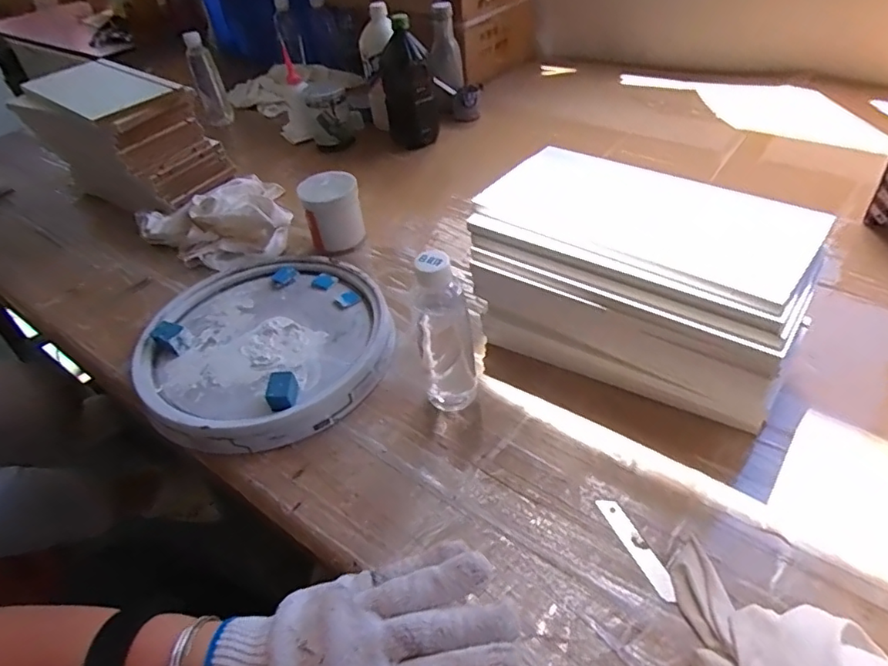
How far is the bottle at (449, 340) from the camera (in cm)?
54.6
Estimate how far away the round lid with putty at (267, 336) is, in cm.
68.8
